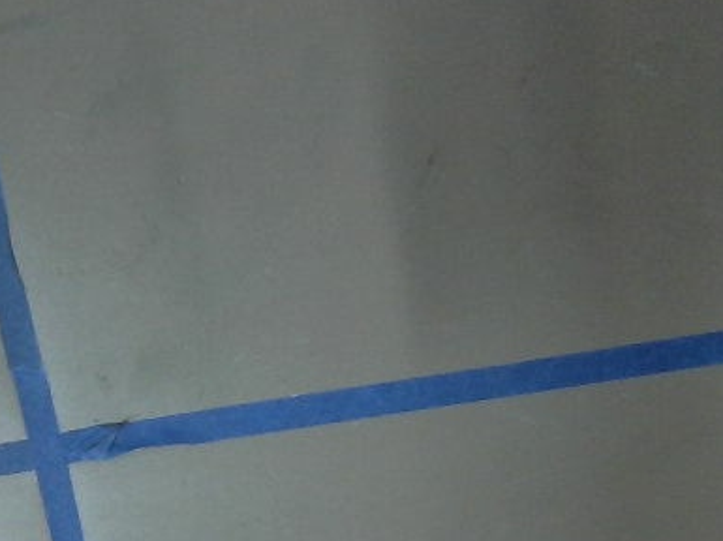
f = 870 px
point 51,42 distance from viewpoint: 9.2 in
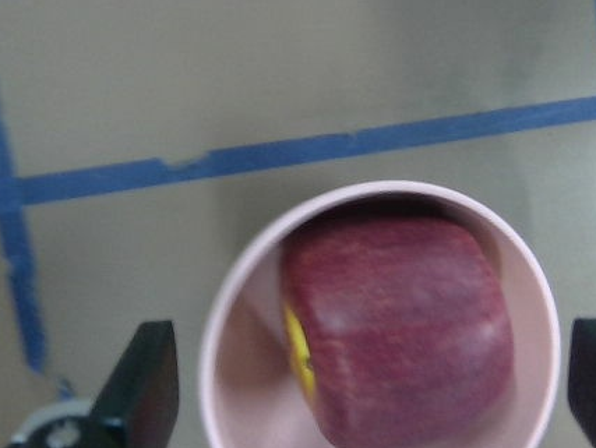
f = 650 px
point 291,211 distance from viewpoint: 9.8 in
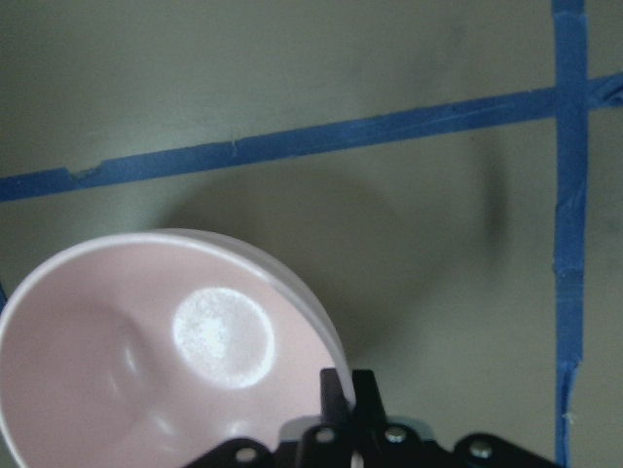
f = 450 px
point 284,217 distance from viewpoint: 6.9 in
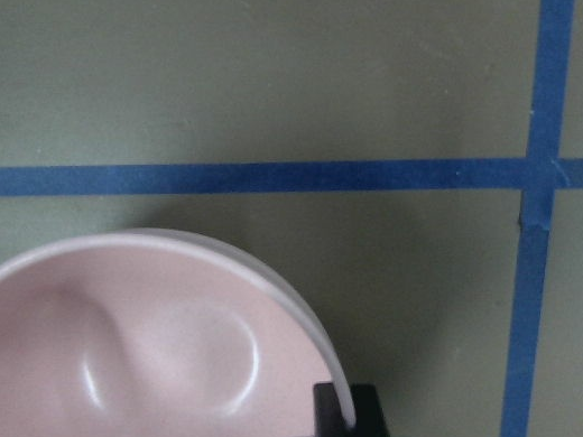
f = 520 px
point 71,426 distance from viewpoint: 6.9 in
